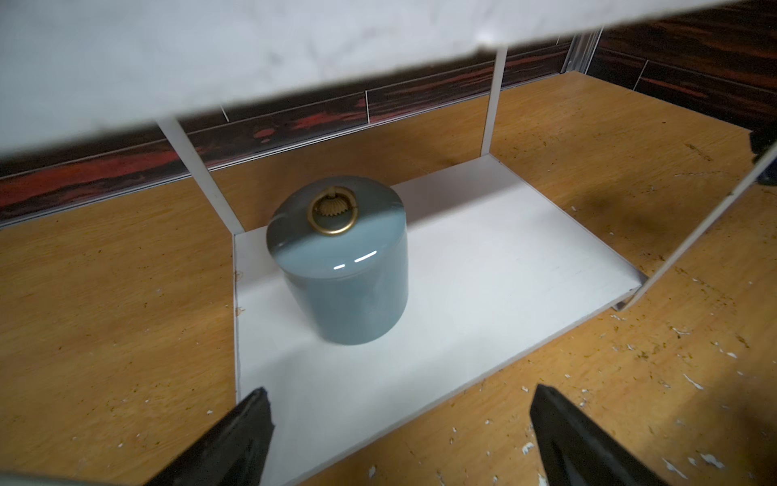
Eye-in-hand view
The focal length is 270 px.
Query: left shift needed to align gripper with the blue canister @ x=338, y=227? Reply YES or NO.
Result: YES
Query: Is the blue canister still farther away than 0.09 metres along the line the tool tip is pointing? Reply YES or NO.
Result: NO
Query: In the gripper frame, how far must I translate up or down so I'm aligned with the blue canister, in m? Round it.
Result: up: 0.04
